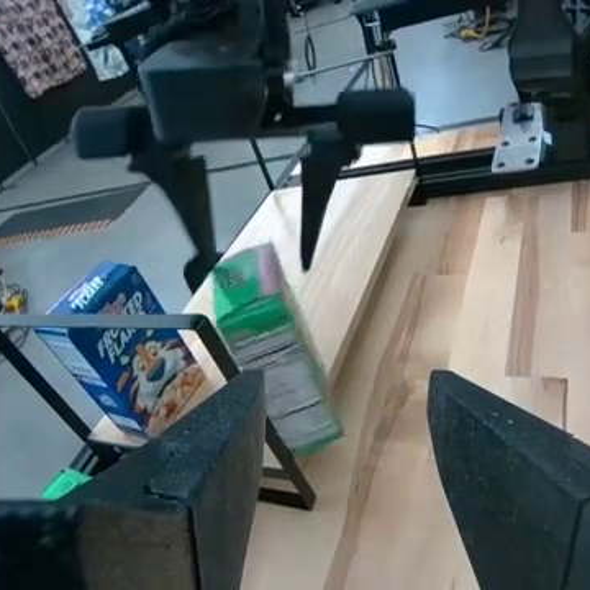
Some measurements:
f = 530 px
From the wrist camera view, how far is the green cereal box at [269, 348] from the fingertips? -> 7.4 inches
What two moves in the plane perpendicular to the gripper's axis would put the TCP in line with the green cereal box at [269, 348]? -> left by 1.1 inches, then down by 2.8 inches
